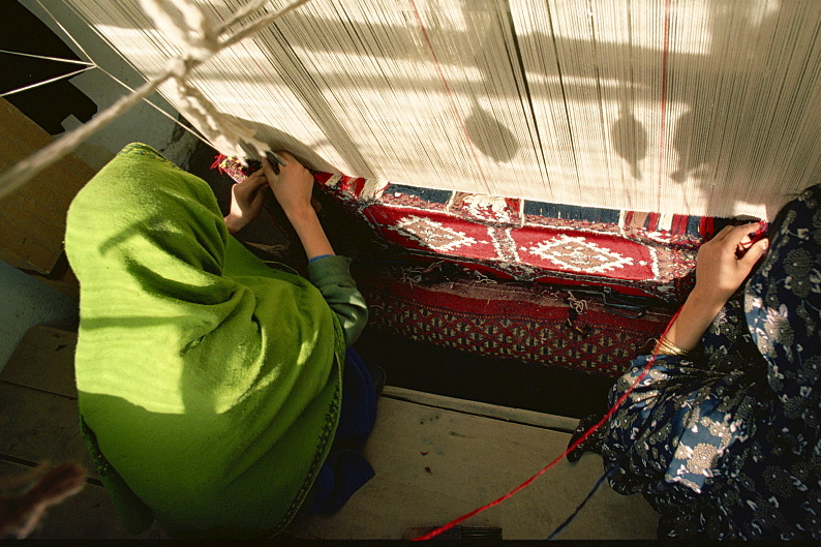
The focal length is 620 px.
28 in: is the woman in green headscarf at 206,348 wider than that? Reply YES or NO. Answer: NO
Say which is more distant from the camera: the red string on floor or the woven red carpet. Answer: The woven red carpet
